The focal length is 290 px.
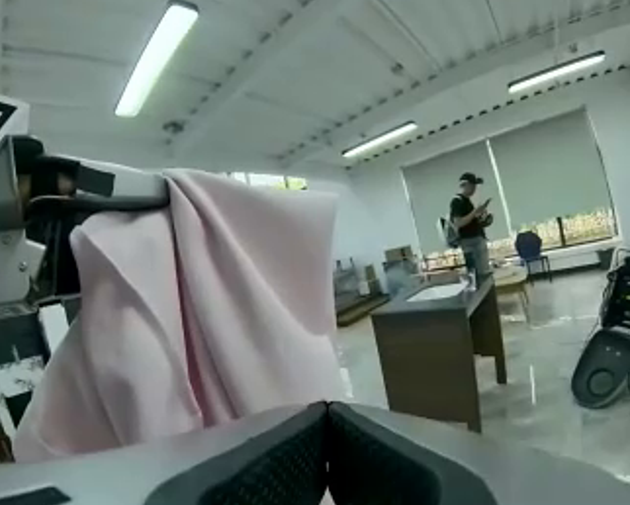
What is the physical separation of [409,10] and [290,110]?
1.757 meters

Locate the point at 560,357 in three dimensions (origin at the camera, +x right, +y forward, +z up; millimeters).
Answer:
(1765, 1660, -750)

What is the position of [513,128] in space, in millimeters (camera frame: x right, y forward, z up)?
(3024, 3821, 1953)

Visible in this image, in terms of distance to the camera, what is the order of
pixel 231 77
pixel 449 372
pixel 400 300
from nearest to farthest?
pixel 449 372
pixel 400 300
pixel 231 77

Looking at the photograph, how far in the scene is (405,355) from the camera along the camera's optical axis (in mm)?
1292

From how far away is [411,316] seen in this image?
1254mm

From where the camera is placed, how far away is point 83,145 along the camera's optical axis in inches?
104.92

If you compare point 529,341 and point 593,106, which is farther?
point 593,106

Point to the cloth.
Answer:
(196, 294)

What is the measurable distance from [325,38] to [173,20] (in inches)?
53.23

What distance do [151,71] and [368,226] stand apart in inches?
166.70

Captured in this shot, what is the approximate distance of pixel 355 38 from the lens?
7.518ft

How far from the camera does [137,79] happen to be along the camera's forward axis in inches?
69.51

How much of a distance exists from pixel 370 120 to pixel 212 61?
7.251 feet

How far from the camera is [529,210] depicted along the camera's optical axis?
12.810ft

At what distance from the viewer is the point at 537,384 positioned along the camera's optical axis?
1.466m

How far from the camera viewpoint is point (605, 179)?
3.136 m

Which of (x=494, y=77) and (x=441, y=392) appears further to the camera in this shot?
(x=494, y=77)
